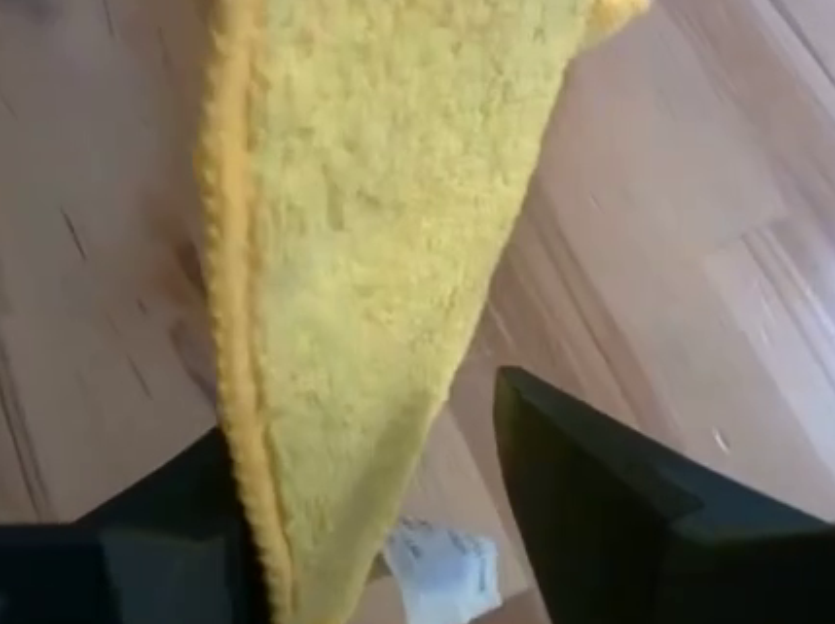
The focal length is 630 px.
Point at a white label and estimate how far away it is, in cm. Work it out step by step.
Position in the image: (442, 558)
Opposite edges: (399, 584), (495, 552)
Span in the image = sqrt((495 - 399)^2 + (584 - 552)^2) = 101 px
Physical span ≈ 2.3 cm
Distance from the camera = focal length * physical span / span in the image = 630 * 2.3 / 101 = 14.3 cm
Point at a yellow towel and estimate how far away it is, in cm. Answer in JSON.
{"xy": [399, 37], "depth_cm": 6.9}
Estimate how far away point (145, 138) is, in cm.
16.8
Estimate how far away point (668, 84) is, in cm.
20.3
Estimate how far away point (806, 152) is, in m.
0.20
